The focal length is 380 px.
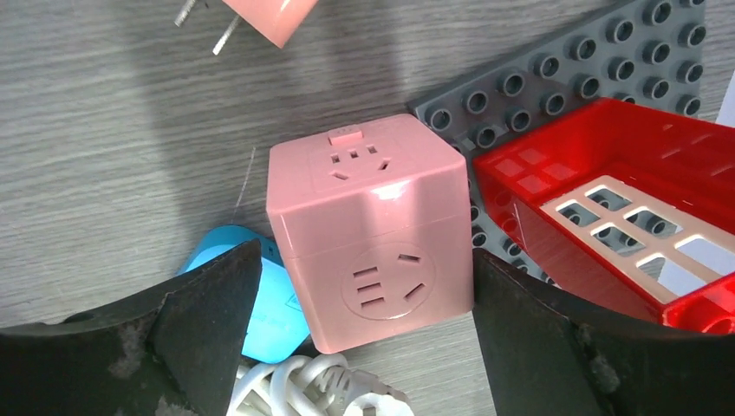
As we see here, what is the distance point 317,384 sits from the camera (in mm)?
194

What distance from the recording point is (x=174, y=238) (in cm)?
16.1

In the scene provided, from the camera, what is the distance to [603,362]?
2.36 inches

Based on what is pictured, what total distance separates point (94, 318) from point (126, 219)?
3.67 inches

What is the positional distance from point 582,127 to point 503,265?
0.260 feet

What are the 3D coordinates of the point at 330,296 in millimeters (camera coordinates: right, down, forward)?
(-12, 27, 115)

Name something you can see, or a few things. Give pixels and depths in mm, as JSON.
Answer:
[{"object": "pink cube socket", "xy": [368, 225], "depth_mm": 106}, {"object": "pink plug", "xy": [269, 17], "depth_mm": 109}, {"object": "blue adapter", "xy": [264, 303], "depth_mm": 166}]

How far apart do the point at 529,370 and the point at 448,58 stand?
0.117 metres

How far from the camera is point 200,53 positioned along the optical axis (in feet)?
0.432

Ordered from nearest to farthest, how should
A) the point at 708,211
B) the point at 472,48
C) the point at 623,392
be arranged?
1. the point at 623,392
2. the point at 708,211
3. the point at 472,48

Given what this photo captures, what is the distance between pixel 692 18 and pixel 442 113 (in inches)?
4.37

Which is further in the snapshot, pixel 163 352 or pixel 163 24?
pixel 163 24

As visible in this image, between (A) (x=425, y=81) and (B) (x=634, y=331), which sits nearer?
(B) (x=634, y=331)

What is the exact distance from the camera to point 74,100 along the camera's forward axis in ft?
0.426

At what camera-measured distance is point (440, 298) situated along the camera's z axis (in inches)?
4.93

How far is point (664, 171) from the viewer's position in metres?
0.130

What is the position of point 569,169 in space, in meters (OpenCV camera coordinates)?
(0.081, -0.016, 0.151)

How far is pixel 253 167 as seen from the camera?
0.154 metres
